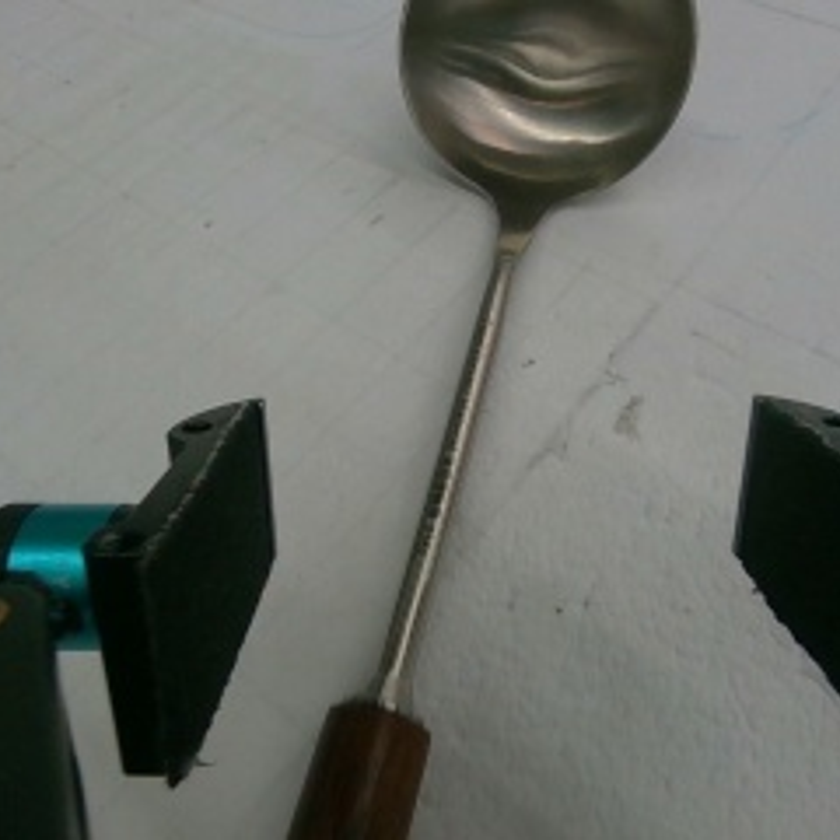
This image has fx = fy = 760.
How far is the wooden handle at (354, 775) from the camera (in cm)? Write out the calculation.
True size ≈ 1.5 cm
Edge pixels: (314, 765), (415, 791)
Size in pixels = √((415 − 314)² + (791 − 765)²) = 104 px
Depth = focal length × true size ÷ size in pixels = 760 × 1.5 ÷ 104 = 11.0 cm
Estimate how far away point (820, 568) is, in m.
0.083
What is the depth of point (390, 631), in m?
0.134
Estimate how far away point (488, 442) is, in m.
0.155
